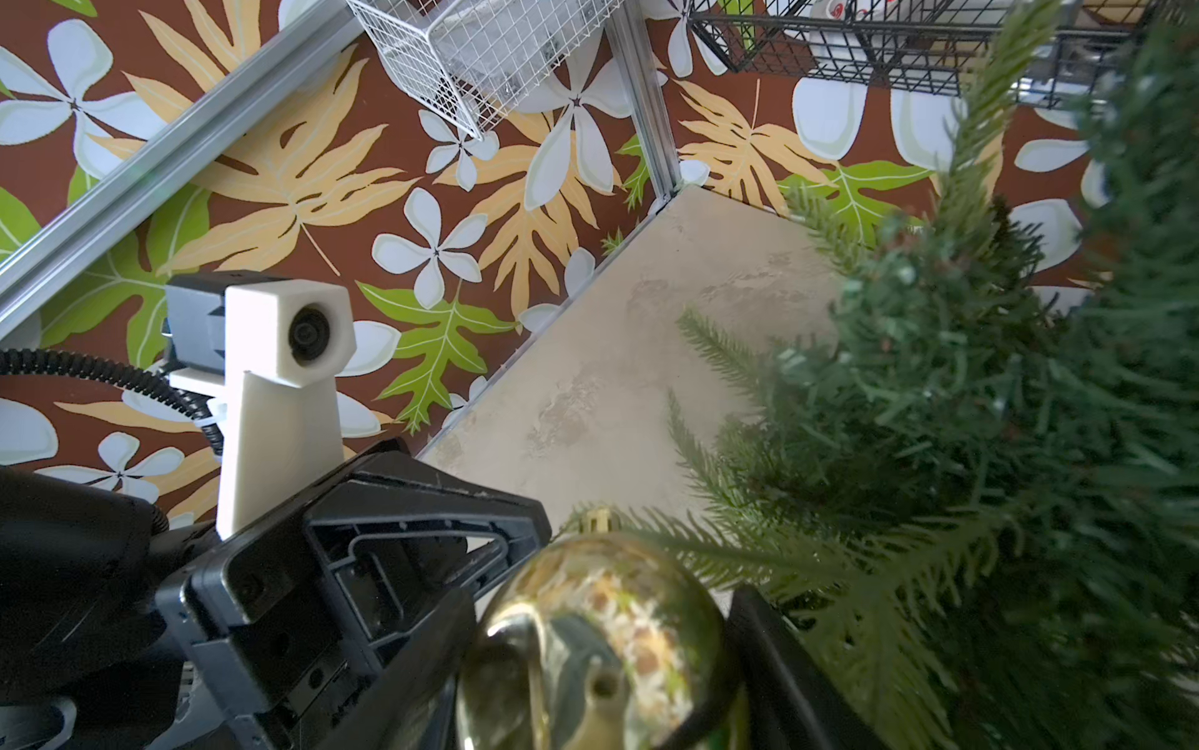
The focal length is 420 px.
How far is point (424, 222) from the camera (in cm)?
52.6
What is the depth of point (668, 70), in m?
0.574
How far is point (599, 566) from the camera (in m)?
0.078
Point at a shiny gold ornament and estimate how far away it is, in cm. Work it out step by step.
Pixel: (597, 647)
Opposite edges: (476, 640), (722, 640)
Apparent size = 722 - 476 = 246 px
Actual size ≈ 4.4 cm
Depth = focal length · actual size / apparent size = 420 · 4.4 / 246 = 7.5 cm
